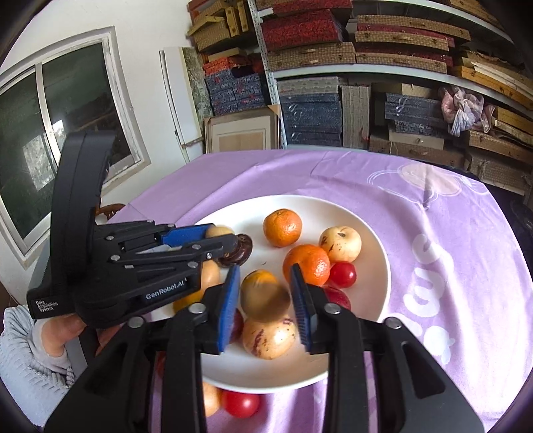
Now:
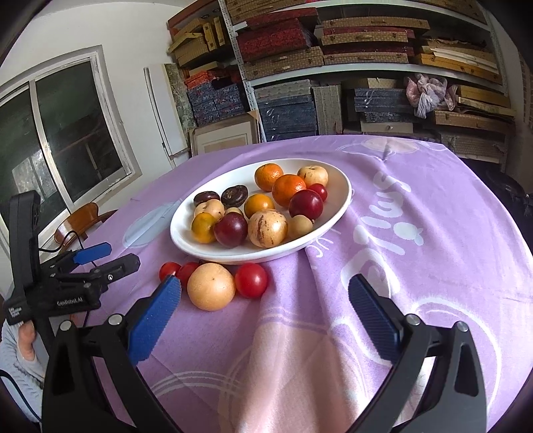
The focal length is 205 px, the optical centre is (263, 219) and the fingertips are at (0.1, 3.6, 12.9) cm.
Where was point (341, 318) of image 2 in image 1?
out of view
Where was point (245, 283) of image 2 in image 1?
[232, 404]
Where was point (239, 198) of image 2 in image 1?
[240, 256]
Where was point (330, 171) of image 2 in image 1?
[365, 236]
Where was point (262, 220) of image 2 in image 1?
[261, 337]
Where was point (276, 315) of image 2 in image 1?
out of view
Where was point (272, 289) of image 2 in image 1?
[262, 419]
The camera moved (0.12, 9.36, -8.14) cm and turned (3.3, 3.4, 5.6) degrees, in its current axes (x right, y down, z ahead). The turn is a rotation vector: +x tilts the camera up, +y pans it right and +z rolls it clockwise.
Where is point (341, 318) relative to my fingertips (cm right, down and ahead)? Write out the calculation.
In image 1: out of view, so can't triangulate
Estimated depth ≈ 12.9 cm
Right of the camera ≈ 5.7 cm
Down from the camera ≈ 7.2 cm
From the fingertips = (right, down, depth) - fingertips = (5.7, 7.2, 12.9) - (0.1, 3.6, 12.9) = (5.6, 3.6, 0.0) cm
Would the fingertips close on that exact spot? no
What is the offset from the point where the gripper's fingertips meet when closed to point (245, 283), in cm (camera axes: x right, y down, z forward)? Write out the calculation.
In image 1: (232, 404)
Lens distortion: too large to triangulate
Estimated depth ≈ 17.3 cm
Right of the camera ≈ -1.6 cm
Down from the camera ≈ 5.6 cm
From the fingertips = (right, down, depth) - fingertips = (-1.6, 5.6, 17.3) - (0.1, 3.6, 12.9) = (-1.7, 2.0, 4.4) cm
Would the fingertips close on that exact spot? no
